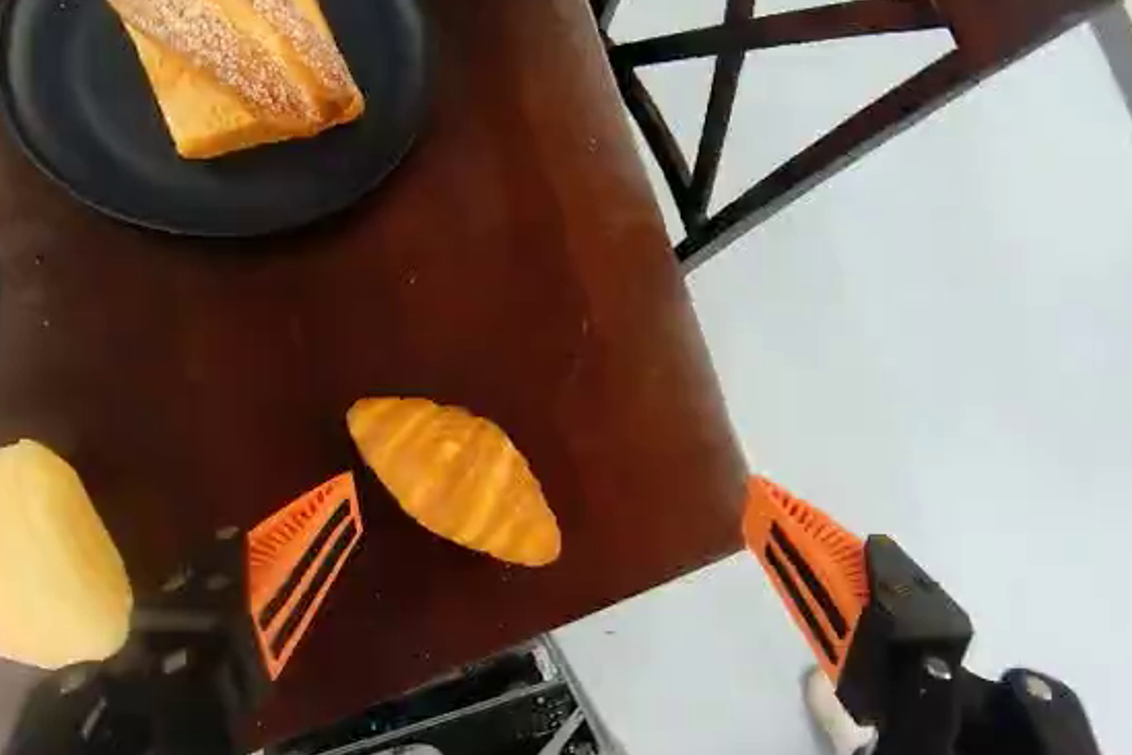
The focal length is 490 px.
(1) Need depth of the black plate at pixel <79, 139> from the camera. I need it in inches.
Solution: approximately 10.9 in
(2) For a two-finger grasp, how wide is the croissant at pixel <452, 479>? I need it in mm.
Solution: approximately 68 mm
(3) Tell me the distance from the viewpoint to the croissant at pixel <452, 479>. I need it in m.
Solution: approximately 0.257 m
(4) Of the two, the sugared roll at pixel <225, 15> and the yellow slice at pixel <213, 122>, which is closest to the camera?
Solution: the sugared roll
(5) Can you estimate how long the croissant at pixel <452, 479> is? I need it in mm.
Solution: approximately 128 mm
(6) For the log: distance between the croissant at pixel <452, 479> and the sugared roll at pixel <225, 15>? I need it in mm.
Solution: approximately 256 mm
